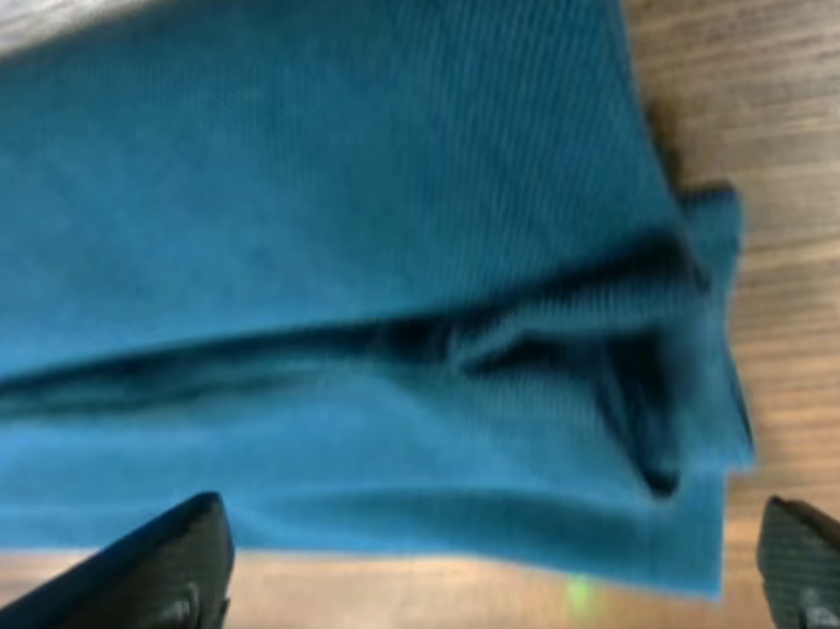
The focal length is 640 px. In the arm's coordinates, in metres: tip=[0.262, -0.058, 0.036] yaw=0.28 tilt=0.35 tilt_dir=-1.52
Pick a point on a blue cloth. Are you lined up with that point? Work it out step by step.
Blue cloth: pixel (306, 271)
Going straight down, the gripper lands at: (521, 382)
Gap right in the image ≈ -0.039 m
Gap up in the image ≈ 0.016 m
Image right, in the arm's axes = (cos(yaw), sin(yaw)) = (cos(0.28), sin(0.28)) = (0.961, 0.276)
Image up, in the arm's axes = (-sin(yaw), cos(yaw)) = (-0.276, 0.961)
Move = gap right * image right + gap up * image up = -0.039 * (0.961, 0.276) + 0.016 * (-0.276, 0.961) = (-0.042, 0.005) m
New position = tip + move = (0.262, -0.058) + (-0.042, 0.005) = (0.220, -0.053) m
Length of the move = sqrt((-0.042)^2 + 0.005^2) = 0.042 m
Lined up (within 0.02 m)? 0.042 >= 0.02, so no
